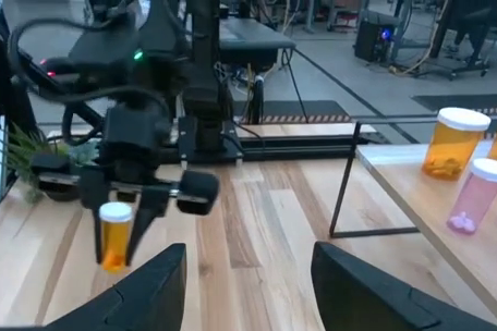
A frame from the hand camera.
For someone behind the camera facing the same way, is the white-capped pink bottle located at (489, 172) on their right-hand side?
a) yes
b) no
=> a) yes
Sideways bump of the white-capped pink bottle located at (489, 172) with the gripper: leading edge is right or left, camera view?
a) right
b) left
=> a) right
